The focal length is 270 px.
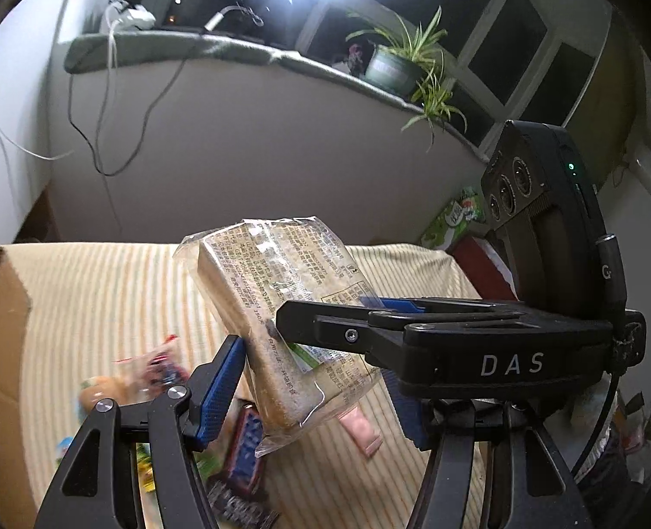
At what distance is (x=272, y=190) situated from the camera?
605mm

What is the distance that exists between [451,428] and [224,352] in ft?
0.282

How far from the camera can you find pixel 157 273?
20.4 centimetres

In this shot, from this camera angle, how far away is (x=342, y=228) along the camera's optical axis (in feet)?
2.581

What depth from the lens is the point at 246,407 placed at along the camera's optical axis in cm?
15.0

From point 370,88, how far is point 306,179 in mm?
267

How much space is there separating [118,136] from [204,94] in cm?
19.4

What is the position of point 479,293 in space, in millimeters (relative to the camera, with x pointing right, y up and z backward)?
(538, -96, -811)

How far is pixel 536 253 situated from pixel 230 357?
0.134 m

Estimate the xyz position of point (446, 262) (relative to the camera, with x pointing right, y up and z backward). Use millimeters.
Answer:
(210, 5, -430)

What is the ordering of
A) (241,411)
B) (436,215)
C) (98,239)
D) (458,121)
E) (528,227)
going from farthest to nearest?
(458,121)
(436,215)
(98,239)
(241,411)
(528,227)

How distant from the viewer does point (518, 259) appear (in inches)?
4.25

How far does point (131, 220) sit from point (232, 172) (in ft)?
0.898

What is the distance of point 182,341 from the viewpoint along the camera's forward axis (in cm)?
17.7

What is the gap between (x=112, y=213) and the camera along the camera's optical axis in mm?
465

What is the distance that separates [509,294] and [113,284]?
959 mm

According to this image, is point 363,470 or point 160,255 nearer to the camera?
point 363,470

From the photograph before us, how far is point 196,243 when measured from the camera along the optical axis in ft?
0.425

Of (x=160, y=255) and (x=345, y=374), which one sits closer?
(x=345, y=374)

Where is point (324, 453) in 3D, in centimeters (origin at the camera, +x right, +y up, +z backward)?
(0.1, -14.1, -16.3)

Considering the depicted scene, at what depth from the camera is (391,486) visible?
0.155m

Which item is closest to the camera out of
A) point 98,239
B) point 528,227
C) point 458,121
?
point 528,227

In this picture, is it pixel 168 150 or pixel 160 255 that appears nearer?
pixel 160 255
